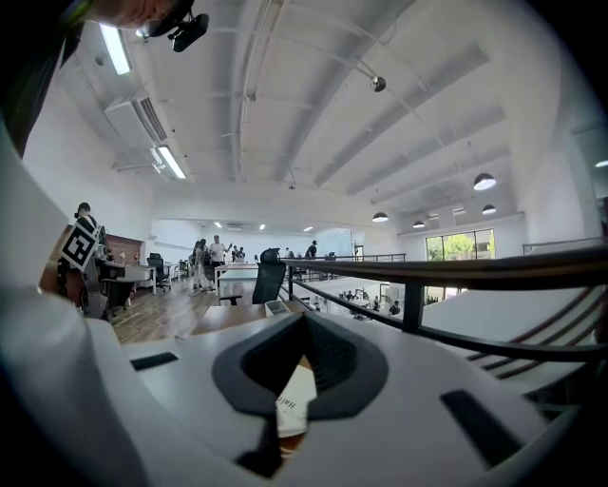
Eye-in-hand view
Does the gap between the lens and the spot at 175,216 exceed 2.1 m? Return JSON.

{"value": true}

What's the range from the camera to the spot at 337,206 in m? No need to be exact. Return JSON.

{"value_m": 5.2}

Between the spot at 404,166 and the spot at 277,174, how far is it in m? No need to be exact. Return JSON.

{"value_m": 3.8}

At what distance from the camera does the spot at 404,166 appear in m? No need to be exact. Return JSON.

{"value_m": 3.3}

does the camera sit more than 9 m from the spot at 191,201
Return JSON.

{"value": false}

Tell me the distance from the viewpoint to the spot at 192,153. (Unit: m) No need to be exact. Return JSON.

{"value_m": 2.6}

